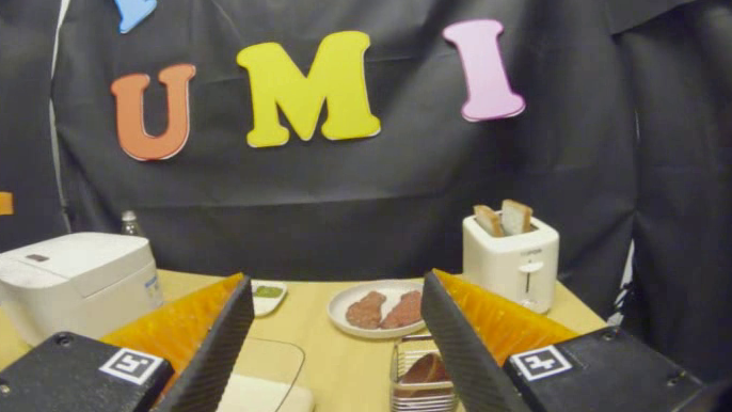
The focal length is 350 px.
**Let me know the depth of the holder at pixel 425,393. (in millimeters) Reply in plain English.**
The camera is separated from the holder at pixel 425,393 by 308 millimeters.

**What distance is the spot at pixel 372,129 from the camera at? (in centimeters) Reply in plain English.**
In camera coordinates, the spot at pixel 372,129 has a depth of 84.1 centimeters.

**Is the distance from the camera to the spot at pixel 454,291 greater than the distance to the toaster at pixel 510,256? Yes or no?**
no

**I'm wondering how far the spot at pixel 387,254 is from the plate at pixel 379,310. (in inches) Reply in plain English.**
The distance of the plate at pixel 379,310 from the spot at pixel 387,254 is about 11.9 inches.

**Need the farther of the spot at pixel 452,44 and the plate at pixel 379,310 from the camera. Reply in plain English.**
Out of the spot at pixel 452,44 and the plate at pixel 379,310, the one further from the camera is the spot at pixel 452,44.

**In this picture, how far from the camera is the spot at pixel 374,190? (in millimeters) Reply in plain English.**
The spot at pixel 374,190 lies at roughly 867 millimeters from the camera.

